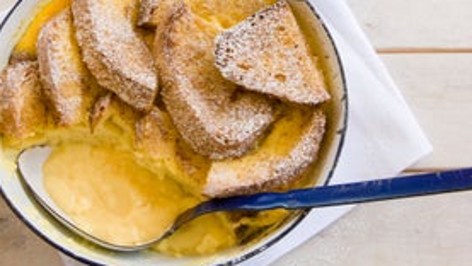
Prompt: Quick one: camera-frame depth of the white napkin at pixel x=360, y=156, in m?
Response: 0.874 m.

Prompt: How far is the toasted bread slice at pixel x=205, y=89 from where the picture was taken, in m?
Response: 0.792 m.

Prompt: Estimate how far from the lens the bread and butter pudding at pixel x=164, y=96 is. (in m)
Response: 0.792 m.

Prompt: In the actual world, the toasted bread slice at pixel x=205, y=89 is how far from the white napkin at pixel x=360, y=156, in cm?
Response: 14.4 cm.

